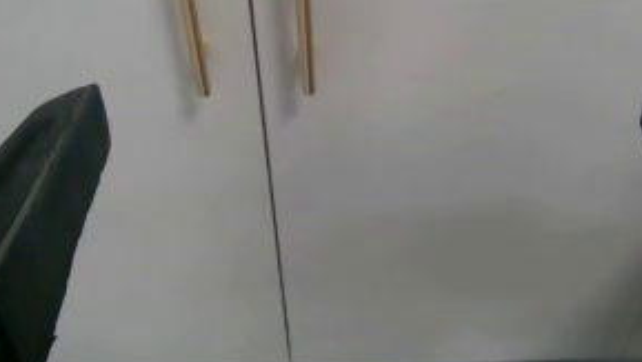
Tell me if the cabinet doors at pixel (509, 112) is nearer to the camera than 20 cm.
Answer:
no
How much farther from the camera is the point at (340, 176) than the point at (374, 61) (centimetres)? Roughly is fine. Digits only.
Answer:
10
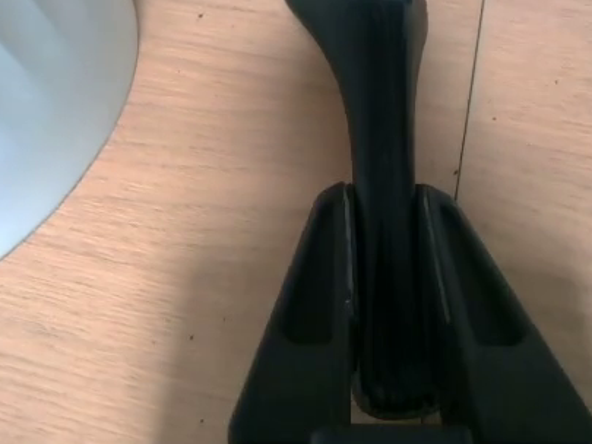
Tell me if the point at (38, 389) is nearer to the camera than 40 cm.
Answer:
yes
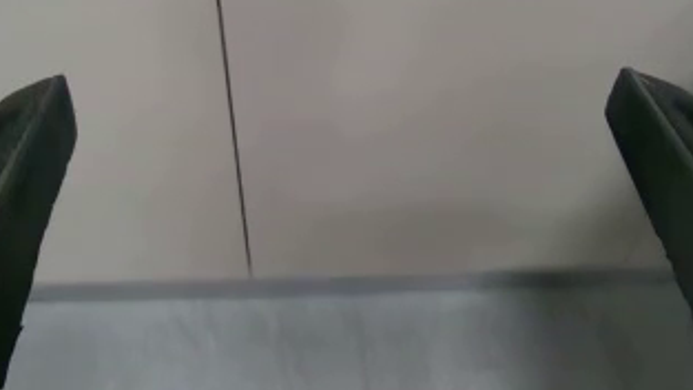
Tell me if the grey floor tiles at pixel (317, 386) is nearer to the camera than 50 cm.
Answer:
no
